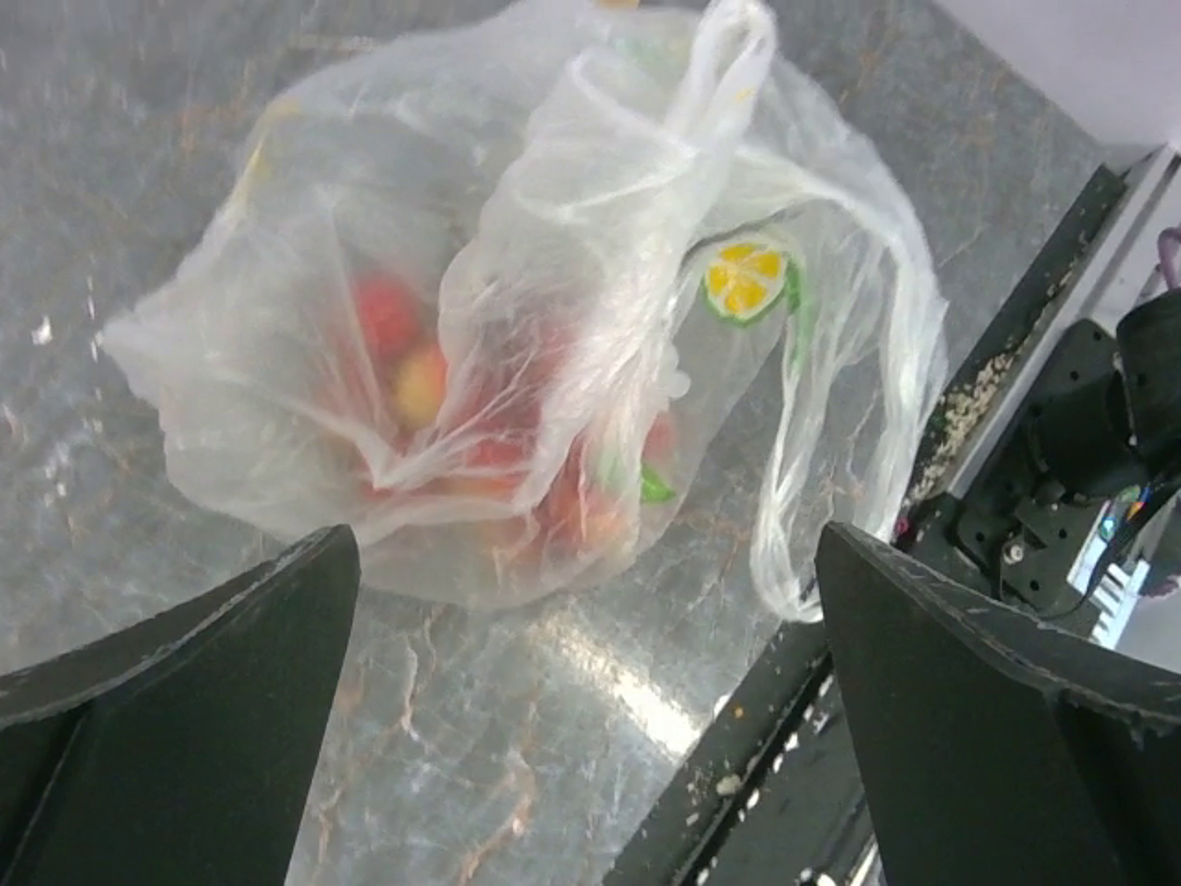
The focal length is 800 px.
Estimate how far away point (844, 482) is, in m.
0.439
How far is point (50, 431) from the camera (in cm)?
34.8
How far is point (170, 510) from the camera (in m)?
0.350
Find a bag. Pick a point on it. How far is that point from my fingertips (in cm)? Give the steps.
Where the fingertips would meet: at (587, 545), depth ≈ 14.9 cm
Bag: at (560, 202), depth ≈ 24.6 cm
Ahead = object depth - fingertip depth = 24.6 - 14.9 = 9.7 cm
Right of the fingertips ≈ -1.0 cm
Down from the fingertips ≈ -9.4 cm
Straight-line distance = √(ahead² + right² + down²) = √(9.7² + (-1.0)² + (-9.4)²) = 13.5 cm
